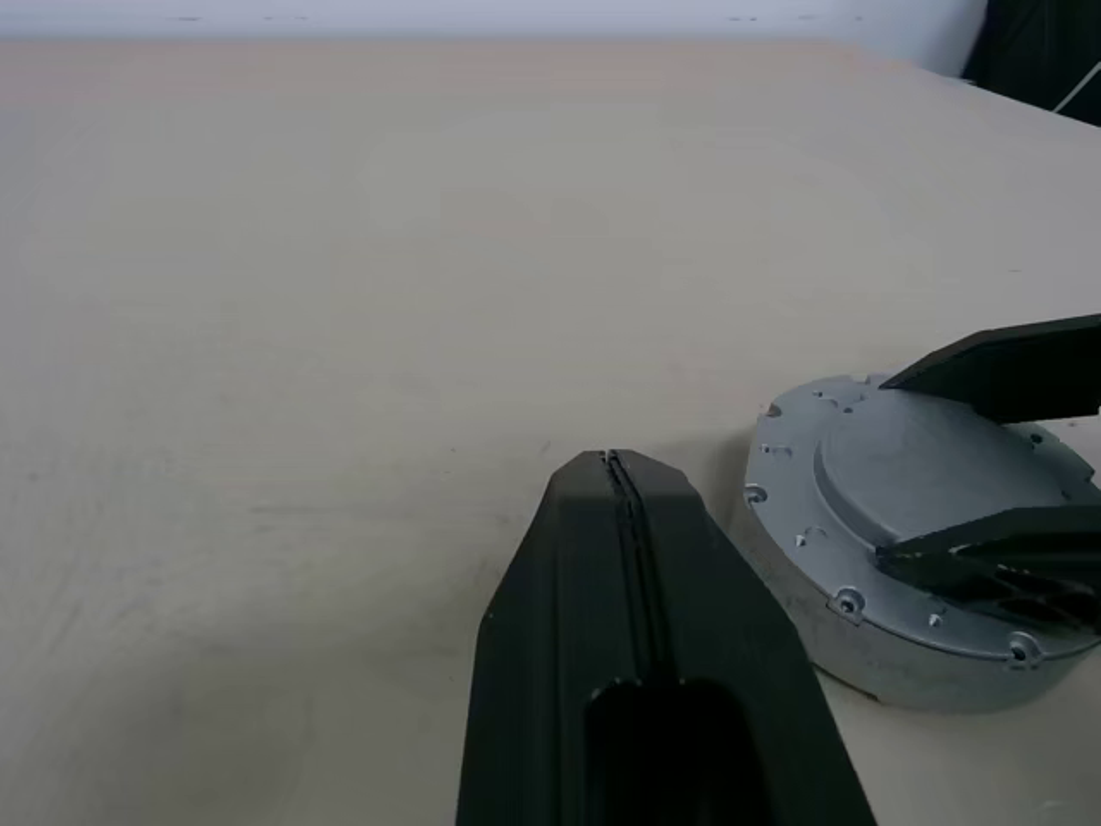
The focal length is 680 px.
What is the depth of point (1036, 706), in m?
0.171
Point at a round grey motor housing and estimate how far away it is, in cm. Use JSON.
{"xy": [805, 575], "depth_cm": 16.0}
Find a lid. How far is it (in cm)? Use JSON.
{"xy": [919, 474], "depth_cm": 17.6}
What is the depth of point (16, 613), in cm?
16.7
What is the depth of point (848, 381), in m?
0.209
